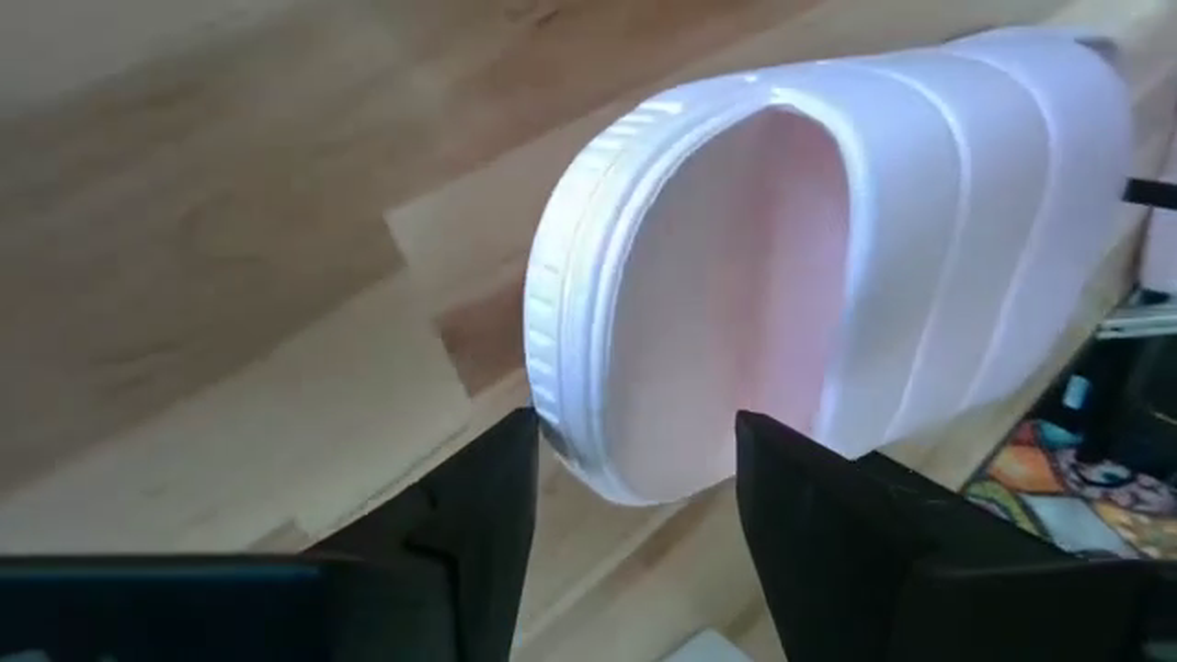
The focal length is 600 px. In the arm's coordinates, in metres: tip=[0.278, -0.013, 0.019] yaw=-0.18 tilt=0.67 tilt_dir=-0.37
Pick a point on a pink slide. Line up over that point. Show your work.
Pink slide: at (822, 238)
Where the gripper would land: (626, 425)
Error right in the image ≈ 0.045 m
Error up in the image ≈ 0.030 m
Image right, in the arm's axes = (cos(yaw), sin(yaw)) = (cos(-0.18), sin(-0.18)) = (0.984, -0.179)
Image up, in the arm's axes = (-sin(yaw), cos(yaw)) = (0.179, 0.984)
Move = error right × image right + error up × image up = 0.045 × (0.984, -0.179) + 0.030 × (0.179, 0.984) = (0.050, 0.021) m
Goal = tip + move = (0.278, -0.013) + (0.050, 0.021) = (0.328, 0.008) m
Length of the move = √(0.050² + 0.021²) = 0.054 m
Lined up before moving (within 0.02 m)? 0.054 ≥ 0.02, so no
